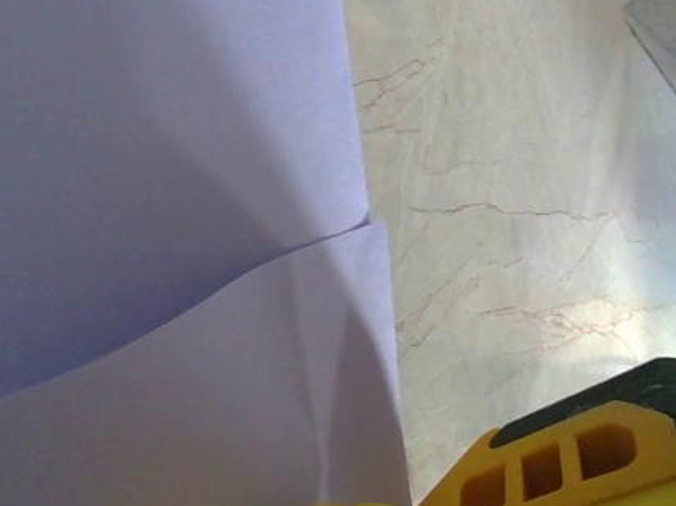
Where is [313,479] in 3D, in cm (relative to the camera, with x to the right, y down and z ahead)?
(-0.4, 3.6, 10.0)

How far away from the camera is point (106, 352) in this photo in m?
0.077

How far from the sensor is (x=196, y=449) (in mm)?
84

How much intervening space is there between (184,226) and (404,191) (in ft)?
0.157

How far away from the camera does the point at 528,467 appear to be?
4.41 inches

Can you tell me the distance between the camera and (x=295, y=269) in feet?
0.318

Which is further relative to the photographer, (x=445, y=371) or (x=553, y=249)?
(x=553, y=249)

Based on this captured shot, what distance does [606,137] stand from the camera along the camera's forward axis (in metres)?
0.188

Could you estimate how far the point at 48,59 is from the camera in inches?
2.82

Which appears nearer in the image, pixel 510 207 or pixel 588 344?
pixel 510 207

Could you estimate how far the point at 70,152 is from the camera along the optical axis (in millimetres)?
74

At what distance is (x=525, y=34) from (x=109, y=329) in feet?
0.383

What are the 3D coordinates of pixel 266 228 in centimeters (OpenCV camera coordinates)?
(-1.1, -0.4, 9.6)

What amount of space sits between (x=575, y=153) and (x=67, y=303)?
0.141m

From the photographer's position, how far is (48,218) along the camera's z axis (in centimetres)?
7.2

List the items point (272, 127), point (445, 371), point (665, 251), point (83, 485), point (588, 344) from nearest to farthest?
point (83, 485), point (272, 127), point (445, 371), point (588, 344), point (665, 251)

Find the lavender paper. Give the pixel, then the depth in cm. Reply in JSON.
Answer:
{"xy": [77, 230], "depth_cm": 7.5}

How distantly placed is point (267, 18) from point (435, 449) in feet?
0.293
